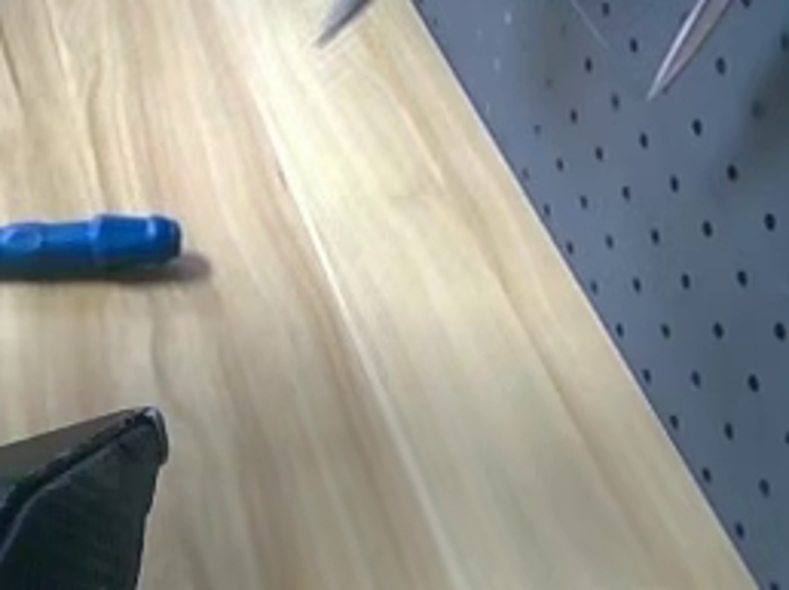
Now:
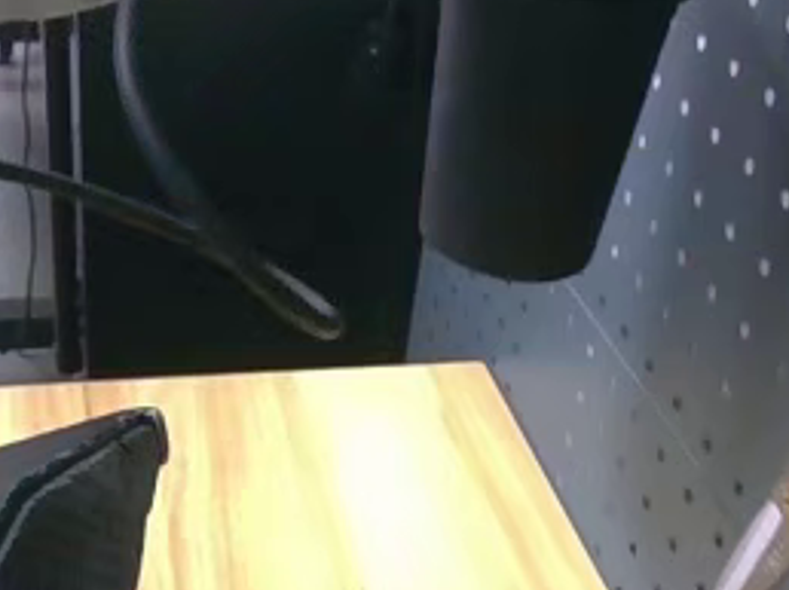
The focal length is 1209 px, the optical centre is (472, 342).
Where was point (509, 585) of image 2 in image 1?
[420, 168]
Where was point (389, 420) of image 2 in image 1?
[302, 25]
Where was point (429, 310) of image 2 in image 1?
out of view
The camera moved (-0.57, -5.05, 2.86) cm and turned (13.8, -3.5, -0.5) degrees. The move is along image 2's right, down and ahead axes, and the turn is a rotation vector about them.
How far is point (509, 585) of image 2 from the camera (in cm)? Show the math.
Same point in image 1: (420, 168)
Lens distortion: small
Without the rotation = (420, 168) rotated by (-13.8, 3.5, 0.5) degrees = (495, 461)
Shift in y = 461 - 585 = -124 px
Pixels from centre = 461 - 342 = 119 px
Depth = (focal length · move down - pixels from centre · move ahead) / shift = (1209 · (-5.05) - 119 · 2.86) / (-124) = (-6105.45 - 340.34) / (-124) = -6445.79 / (-124) = 52.0 cm
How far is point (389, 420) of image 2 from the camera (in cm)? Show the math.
Same point in image 1: (302, 25)
Lens distortion: small
Without the rotation = (302, 25) rotated by (-13.8, 3.5, 0.5) degrees = (383, 323)
Shift in y = 323 - 420 = -97 px
Pixels from centre = 323 - 342 = -19 px
Depth = (focal length · move down - pixels from centre · move ahead) / shift = (1209 · (-5.05) - (-19) · 2.86) / (-97) = (-6105.45 - (-54.34)) / (-97) = -6051.11 / (-97) = 62.4 cm
